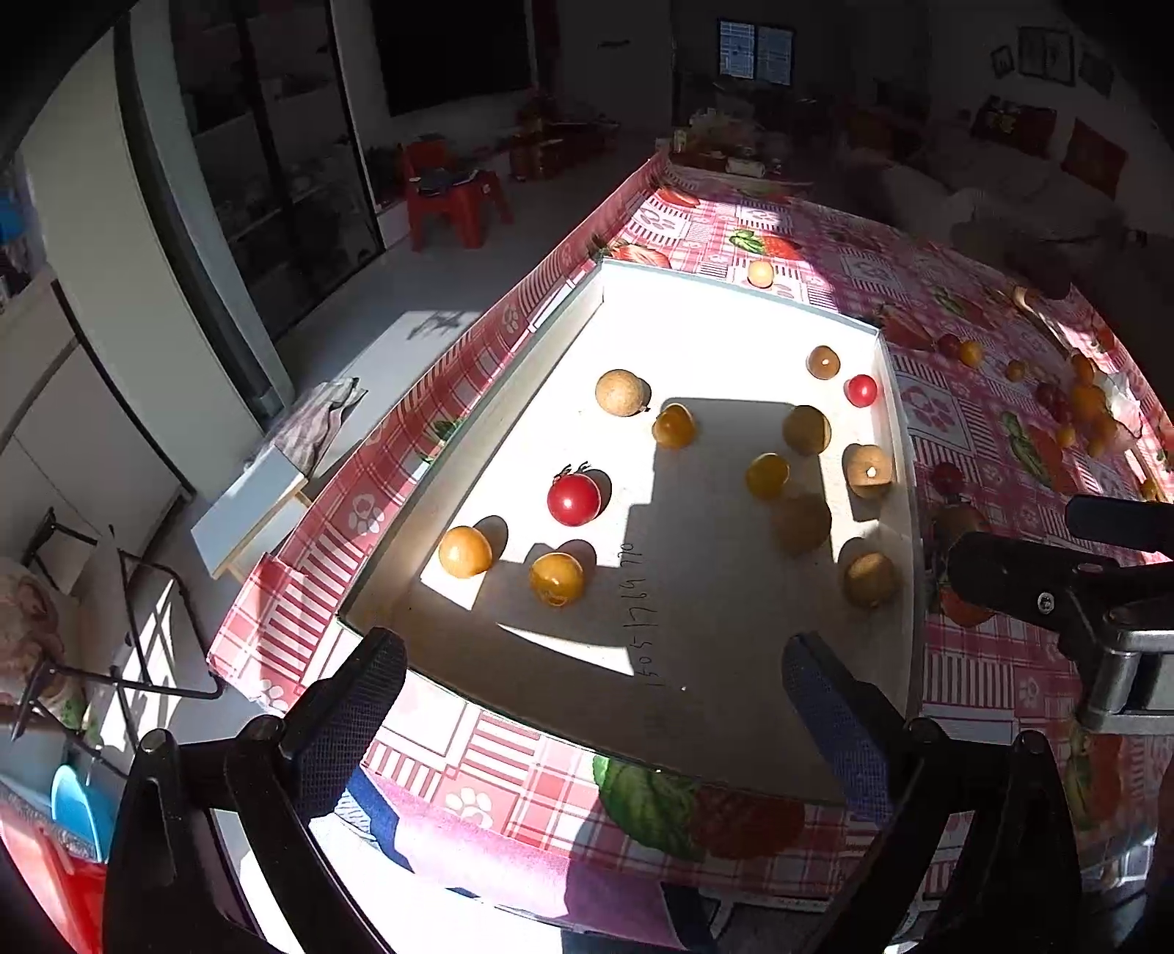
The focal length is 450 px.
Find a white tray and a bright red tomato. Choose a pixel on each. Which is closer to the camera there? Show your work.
White tray: pixel (682, 690), depth ≈ 15.7 cm
Bright red tomato: pixel (572, 498), depth ≈ 18.8 cm
Comparison: 15.7 < 18.8
Closer to the camera: white tray
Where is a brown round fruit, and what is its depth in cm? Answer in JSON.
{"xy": [805, 428], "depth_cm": 21.1}
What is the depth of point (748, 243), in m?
0.416
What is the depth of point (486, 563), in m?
0.184
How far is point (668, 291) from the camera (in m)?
0.295
